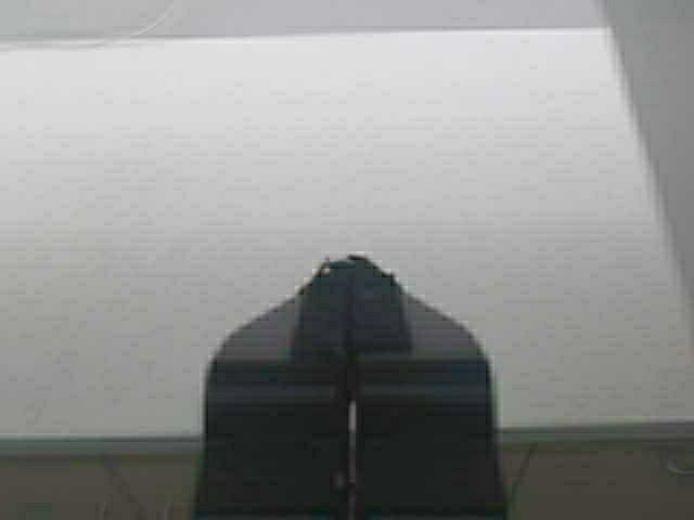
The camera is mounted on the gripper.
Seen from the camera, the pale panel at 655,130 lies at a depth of 77.3 cm.
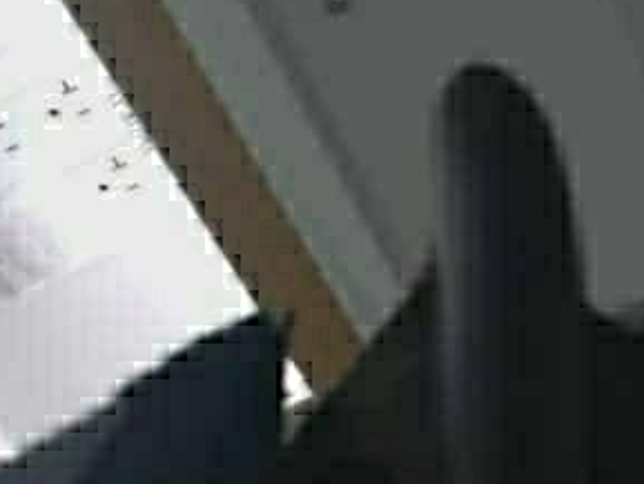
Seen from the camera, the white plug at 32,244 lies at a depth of 66.8 cm.
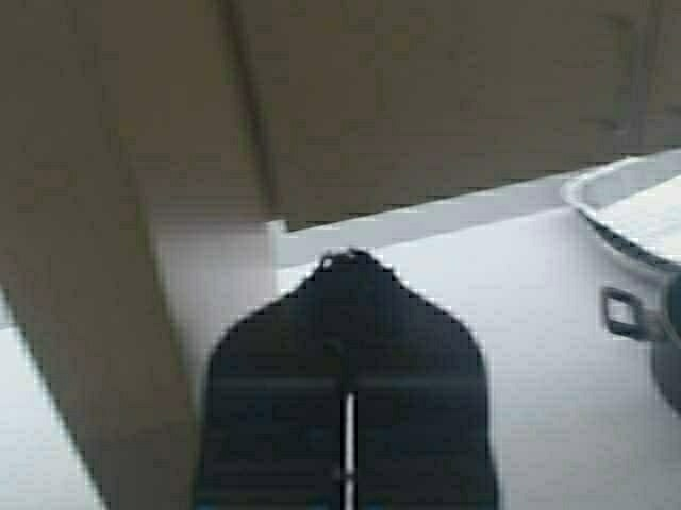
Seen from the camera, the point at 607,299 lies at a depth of 89.3 cm.
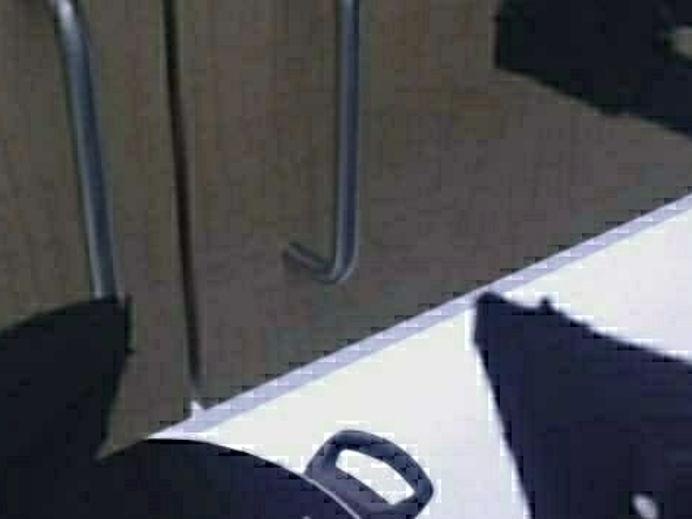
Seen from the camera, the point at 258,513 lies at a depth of 50.5 cm.
